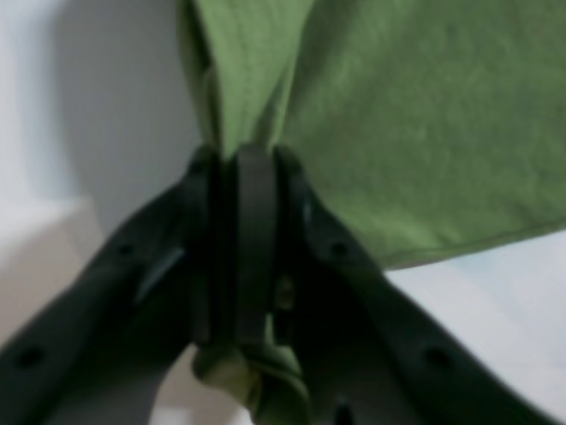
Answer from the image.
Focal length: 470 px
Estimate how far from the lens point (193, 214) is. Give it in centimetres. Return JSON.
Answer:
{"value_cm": 9.1}
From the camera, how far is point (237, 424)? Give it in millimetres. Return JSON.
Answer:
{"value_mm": 124}
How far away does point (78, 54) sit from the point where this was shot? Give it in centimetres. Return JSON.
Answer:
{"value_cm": 11.9}
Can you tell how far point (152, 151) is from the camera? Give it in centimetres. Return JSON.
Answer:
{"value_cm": 12.1}
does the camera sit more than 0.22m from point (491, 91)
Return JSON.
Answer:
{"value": false}
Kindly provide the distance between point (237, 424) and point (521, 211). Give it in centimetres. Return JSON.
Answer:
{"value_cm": 10.4}
